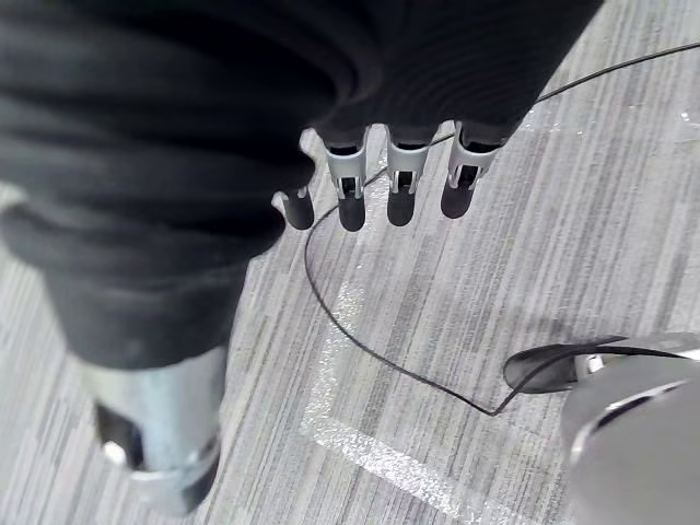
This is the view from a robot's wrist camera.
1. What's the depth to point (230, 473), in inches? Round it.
Its depth is about 28 inches.
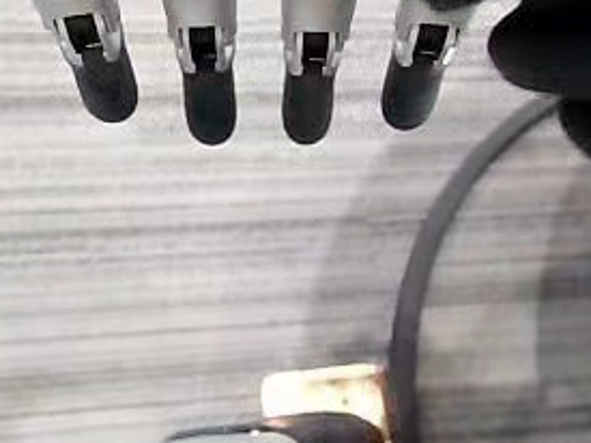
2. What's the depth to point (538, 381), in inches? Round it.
Its depth is about 22 inches.
